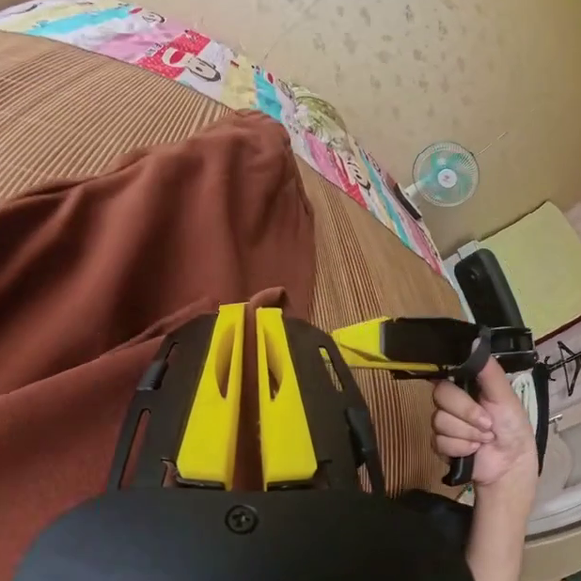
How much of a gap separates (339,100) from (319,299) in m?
1.325

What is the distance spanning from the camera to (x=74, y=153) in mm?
205

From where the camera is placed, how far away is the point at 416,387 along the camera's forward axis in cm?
47.4

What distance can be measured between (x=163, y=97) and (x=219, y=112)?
0.441 feet

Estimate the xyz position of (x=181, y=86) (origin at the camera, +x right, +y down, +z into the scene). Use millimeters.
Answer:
(-214, -448, 443)

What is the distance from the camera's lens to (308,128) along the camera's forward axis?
0.913 meters

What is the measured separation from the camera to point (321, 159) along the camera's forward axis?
801 millimetres

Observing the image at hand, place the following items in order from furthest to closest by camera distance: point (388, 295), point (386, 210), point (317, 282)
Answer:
1. point (386, 210)
2. point (388, 295)
3. point (317, 282)

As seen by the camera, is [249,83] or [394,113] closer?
[249,83]

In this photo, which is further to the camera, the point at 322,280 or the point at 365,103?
the point at 365,103

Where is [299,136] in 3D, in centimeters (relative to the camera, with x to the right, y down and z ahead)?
(4.1, -49.7, 78.7)

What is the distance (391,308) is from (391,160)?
1336 millimetres

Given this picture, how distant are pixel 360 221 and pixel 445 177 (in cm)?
96.9

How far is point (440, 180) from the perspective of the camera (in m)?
1.279

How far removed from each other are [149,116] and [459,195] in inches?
60.20

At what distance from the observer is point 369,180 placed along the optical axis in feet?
3.602

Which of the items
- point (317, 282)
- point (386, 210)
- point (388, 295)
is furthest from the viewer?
point (386, 210)

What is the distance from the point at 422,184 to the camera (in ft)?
4.525

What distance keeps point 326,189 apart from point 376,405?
51.1 cm

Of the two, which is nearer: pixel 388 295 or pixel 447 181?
pixel 388 295

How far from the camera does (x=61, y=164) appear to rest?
0.619ft

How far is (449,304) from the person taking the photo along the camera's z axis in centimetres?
102.9

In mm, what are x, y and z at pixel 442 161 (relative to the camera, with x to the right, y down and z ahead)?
(826, -693, 1220)
